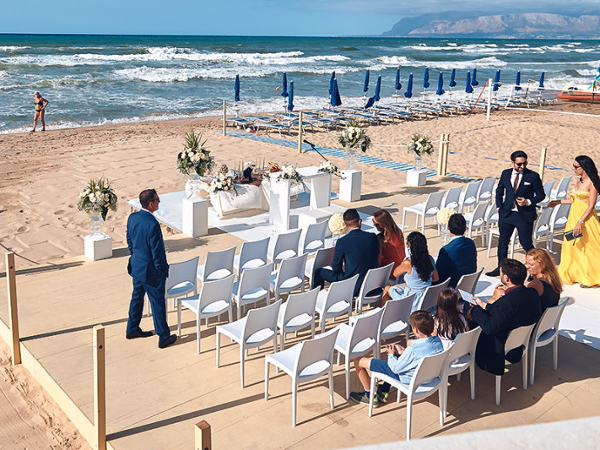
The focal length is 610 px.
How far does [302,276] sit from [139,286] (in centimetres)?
185

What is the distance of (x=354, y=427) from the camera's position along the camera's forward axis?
476 cm

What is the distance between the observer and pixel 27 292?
7.27 meters

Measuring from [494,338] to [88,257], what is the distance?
5609mm

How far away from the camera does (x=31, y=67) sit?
39.9 m

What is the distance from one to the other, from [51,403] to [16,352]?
880mm

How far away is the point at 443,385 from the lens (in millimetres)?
4760

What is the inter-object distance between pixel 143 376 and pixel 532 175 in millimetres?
5204

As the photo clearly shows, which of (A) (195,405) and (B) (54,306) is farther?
(B) (54,306)

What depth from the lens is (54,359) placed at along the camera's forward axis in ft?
18.9

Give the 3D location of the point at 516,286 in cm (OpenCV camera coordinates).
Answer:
(185, 53, 523)

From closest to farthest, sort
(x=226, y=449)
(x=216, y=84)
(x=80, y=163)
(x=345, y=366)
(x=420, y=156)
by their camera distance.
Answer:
(x=226, y=449) → (x=345, y=366) → (x=420, y=156) → (x=80, y=163) → (x=216, y=84)

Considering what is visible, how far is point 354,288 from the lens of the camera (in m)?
6.34

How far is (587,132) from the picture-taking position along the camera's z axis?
816 inches

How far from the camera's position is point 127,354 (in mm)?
5879

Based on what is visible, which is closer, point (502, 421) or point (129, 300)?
point (502, 421)

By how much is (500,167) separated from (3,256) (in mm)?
11774

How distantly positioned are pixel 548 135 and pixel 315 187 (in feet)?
41.9

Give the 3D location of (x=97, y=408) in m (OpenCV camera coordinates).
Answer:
(-1.46, 1.32, 4.43)

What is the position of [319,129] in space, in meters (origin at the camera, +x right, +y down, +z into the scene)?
(0.67, -3.30, 21.17)

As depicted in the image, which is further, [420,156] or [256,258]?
[420,156]

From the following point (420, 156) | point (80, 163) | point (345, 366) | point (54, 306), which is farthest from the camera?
point (80, 163)

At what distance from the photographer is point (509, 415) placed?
494cm
